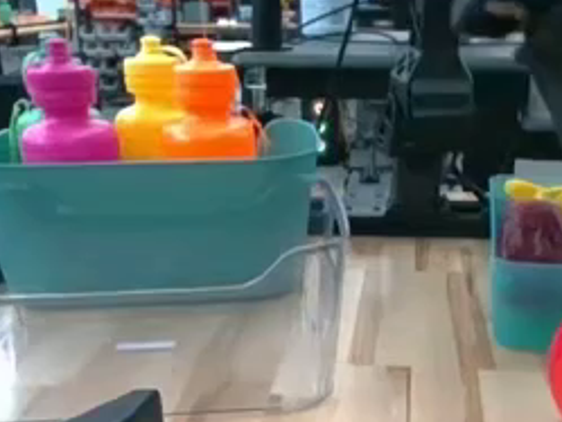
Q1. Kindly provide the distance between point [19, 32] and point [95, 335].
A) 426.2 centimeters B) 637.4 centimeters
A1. A)

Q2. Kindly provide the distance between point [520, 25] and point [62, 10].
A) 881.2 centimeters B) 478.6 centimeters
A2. B)

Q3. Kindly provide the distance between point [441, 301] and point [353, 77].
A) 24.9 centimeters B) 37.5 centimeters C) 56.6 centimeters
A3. C)

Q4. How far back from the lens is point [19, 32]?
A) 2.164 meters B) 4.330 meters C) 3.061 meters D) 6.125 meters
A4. B)

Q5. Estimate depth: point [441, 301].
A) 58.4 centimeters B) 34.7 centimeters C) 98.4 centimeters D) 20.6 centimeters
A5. A)

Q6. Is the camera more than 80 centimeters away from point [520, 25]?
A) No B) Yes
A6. A)

